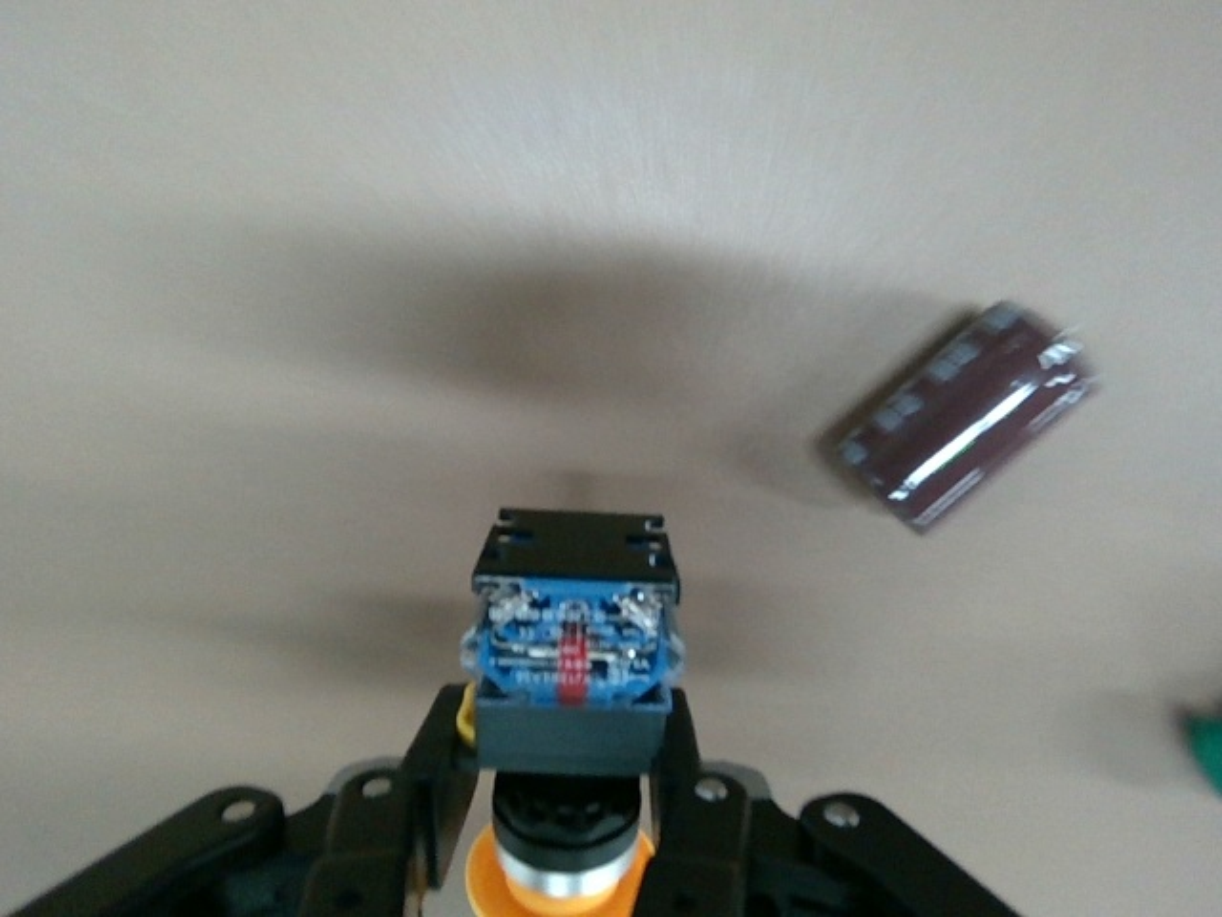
[request] How much is the width of the dark maroon cylinder? Use cm. Round it. Tell me briefly.
[reply] The dark maroon cylinder has a width of 3 cm.
[request] The length of the dark maroon cylinder is what? Use cm. Round it. Tell me briefly.
[reply] The real-world length of the dark maroon cylinder comes to approximately 5 cm.
[request] the depth at the dark maroon cylinder? Use cm. Round it. Tell me briefly.
[reply] The distance from the camera to the dark maroon cylinder is 16 cm.
